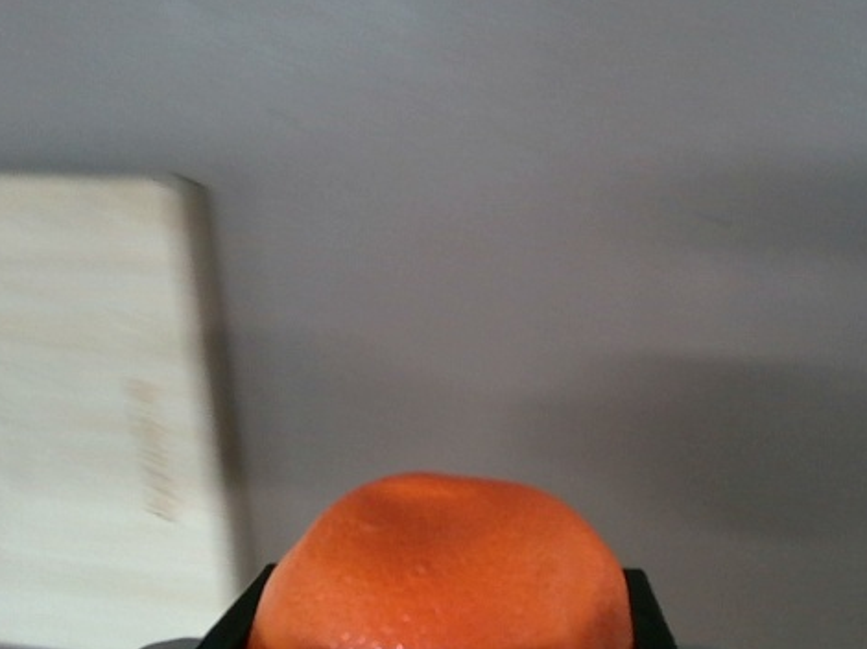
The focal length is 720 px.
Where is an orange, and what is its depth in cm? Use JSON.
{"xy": [441, 642], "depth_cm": 11.0}
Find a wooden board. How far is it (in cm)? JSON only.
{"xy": [72, 509], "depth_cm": 33.2}
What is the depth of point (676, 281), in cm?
27.2
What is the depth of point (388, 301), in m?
0.290
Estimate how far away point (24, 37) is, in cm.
27.5
